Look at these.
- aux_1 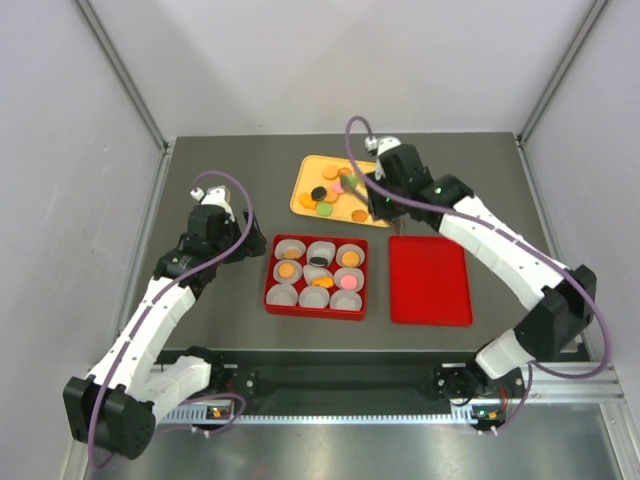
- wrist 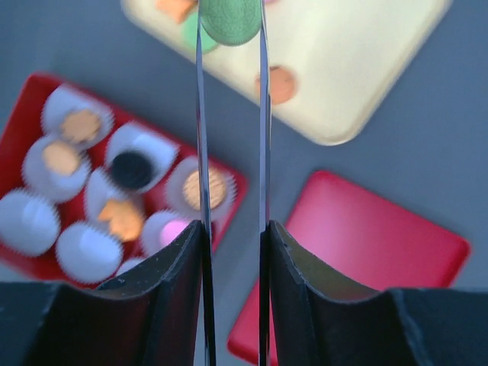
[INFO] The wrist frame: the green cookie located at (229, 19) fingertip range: 14 cm.
